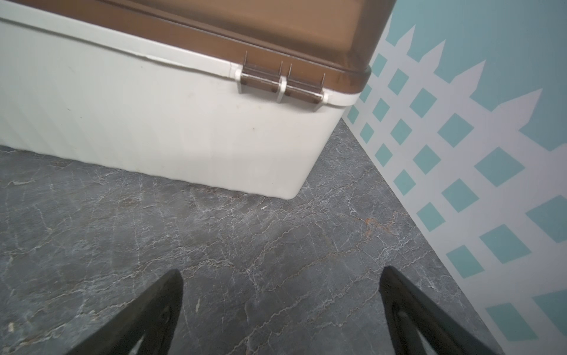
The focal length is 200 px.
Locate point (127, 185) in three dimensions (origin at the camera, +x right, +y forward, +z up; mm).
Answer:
(-153, 201, -12)

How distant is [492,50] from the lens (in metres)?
0.218

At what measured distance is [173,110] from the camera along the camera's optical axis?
0.482 ft

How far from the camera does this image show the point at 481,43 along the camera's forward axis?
8.89 inches

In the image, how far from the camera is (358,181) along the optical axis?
284 mm

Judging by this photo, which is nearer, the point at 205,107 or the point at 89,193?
the point at 205,107

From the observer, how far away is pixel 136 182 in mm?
205

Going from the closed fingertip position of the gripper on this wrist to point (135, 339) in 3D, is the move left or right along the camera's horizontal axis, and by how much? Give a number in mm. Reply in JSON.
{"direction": "left", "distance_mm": 48}

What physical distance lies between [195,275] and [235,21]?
17.6cm

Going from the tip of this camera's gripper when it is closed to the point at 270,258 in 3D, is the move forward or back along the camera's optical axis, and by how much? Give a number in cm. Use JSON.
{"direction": "forward", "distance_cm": 9.1}

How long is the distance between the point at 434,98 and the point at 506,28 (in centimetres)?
8.5

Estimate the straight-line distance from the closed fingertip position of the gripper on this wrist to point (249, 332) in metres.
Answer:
0.083

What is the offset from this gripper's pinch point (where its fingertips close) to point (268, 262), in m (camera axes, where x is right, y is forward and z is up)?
(-0.010, 0.088, -0.027)

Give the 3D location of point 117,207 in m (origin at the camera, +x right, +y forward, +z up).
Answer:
(-0.149, 0.184, -0.031)

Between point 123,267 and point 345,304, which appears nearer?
point 123,267

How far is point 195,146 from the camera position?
172mm

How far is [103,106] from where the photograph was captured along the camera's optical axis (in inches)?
5.85

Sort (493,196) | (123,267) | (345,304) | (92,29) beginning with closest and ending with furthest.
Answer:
(92,29) < (123,267) < (345,304) < (493,196)

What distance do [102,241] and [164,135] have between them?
95mm

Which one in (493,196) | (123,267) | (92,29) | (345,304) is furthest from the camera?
(493,196)

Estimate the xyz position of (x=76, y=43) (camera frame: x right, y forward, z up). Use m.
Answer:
(-0.120, 0.116, 0.070)

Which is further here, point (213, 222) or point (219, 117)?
point (213, 222)

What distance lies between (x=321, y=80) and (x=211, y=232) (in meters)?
0.155

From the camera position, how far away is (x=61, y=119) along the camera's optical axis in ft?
0.529

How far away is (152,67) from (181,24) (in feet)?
0.102

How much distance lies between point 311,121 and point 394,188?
0.268 meters

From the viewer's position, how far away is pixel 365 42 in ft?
0.408
